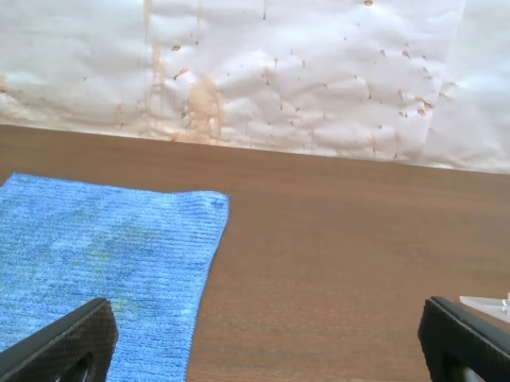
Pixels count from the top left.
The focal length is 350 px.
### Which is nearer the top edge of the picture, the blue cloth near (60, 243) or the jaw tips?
the blue cloth near (60, 243)

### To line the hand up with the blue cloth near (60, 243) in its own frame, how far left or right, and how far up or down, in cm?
22.4 centimetres to the left / 13.4 centimetres down

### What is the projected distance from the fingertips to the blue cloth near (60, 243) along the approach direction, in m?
0.213 metres

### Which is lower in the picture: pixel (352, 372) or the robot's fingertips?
pixel (352, 372)

